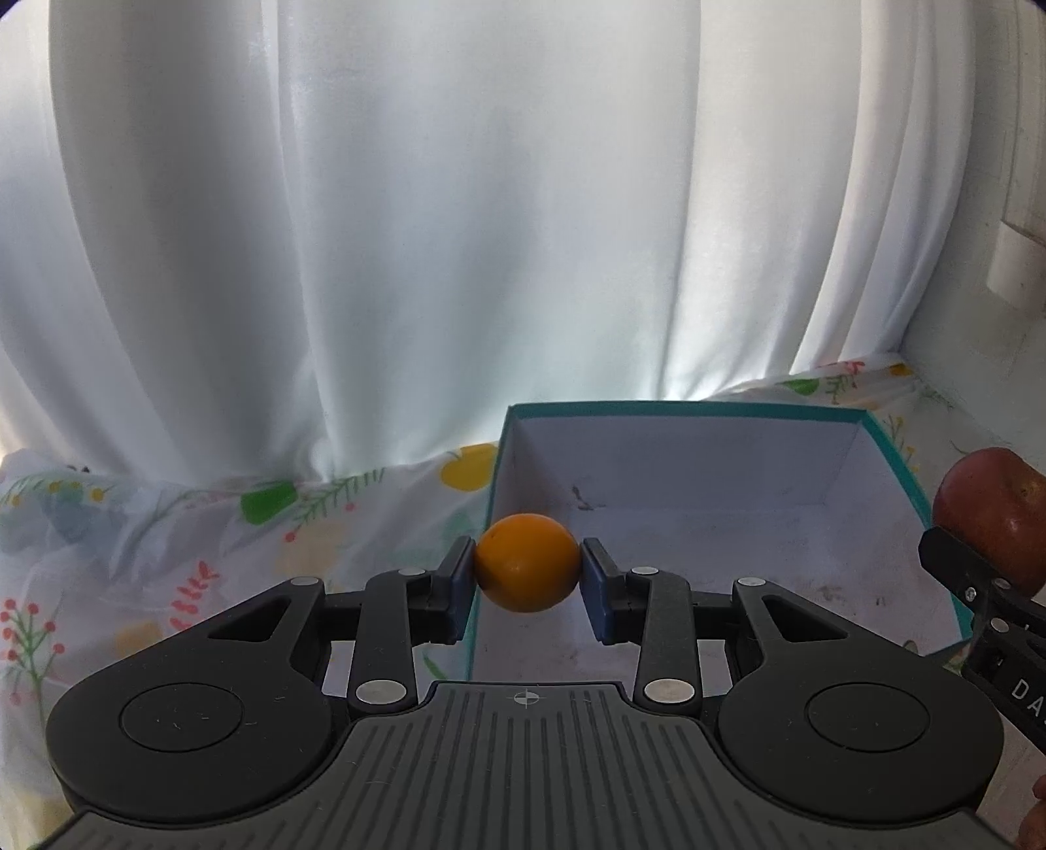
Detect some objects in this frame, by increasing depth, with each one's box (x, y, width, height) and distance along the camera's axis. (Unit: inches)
- white curtain: [0, 0, 973, 483]; 10.8 in
- white box: [471, 402, 498, 290]; 14.8 in

